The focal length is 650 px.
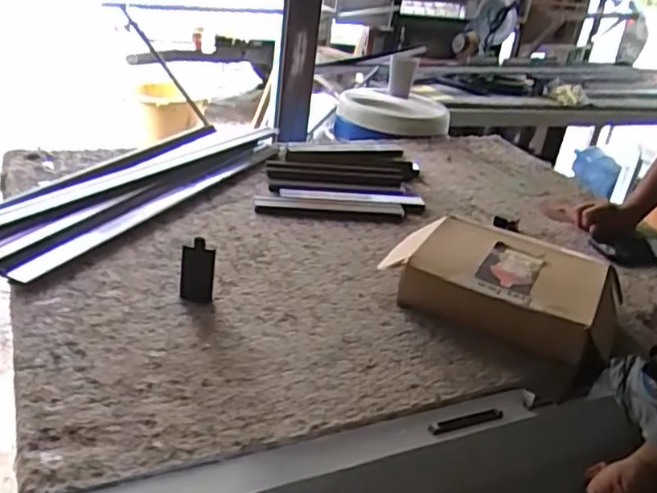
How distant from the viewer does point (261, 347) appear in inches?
32.69

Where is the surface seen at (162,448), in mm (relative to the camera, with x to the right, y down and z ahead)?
(-171, 208, 660)

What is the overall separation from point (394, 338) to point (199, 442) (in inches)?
12.63

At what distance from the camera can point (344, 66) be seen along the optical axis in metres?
2.833

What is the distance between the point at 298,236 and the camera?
1.110m

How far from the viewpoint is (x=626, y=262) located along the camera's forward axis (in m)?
1.144

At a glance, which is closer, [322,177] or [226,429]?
[226,429]

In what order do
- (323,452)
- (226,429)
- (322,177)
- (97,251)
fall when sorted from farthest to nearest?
1. (323,452)
2. (322,177)
3. (97,251)
4. (226,429)

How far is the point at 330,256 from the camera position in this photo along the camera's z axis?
3.497ft

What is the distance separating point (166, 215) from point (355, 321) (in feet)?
1.288

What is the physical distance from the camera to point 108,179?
3.674 ft

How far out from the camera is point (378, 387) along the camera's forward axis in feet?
2.598

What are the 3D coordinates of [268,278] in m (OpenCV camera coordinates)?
(-0.091, 0.049, 0.979)

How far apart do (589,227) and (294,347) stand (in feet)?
2.268

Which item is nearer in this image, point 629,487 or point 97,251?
point 97,251

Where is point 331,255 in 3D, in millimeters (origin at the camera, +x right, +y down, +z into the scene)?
(5, 15, 1066)

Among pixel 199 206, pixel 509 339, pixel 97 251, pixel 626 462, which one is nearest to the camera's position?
pixel 509 339

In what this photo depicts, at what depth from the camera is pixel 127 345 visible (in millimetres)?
797

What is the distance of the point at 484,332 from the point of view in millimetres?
880

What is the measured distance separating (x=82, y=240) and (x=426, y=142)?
88.2 cm

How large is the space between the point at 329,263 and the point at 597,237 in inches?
21.79

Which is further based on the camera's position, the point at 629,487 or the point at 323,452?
the point at 323,452

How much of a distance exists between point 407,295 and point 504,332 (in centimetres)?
14.7
